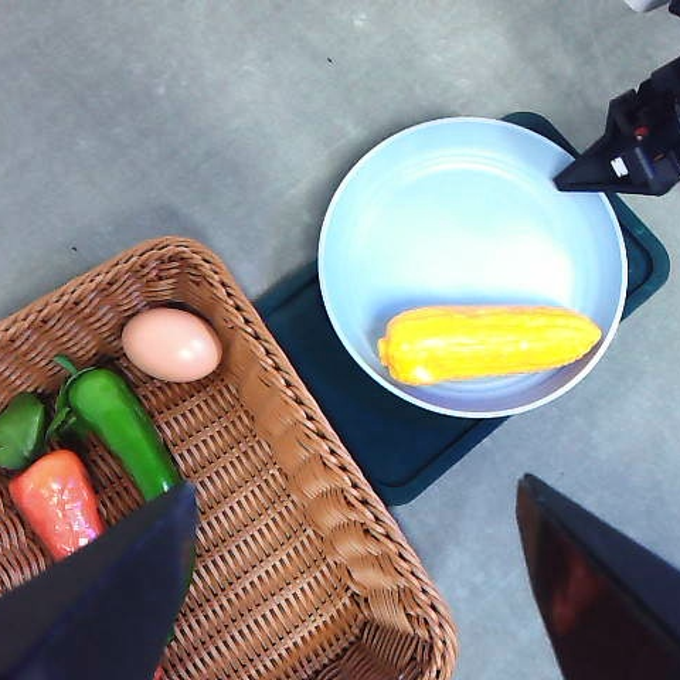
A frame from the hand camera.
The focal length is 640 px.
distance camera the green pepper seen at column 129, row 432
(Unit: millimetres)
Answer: 374mm.
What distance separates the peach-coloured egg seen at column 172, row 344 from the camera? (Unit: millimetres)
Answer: 379mm.
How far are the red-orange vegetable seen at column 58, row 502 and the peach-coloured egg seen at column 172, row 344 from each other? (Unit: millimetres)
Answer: 106mm.
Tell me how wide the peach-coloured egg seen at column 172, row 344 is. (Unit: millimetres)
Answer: 58mm.
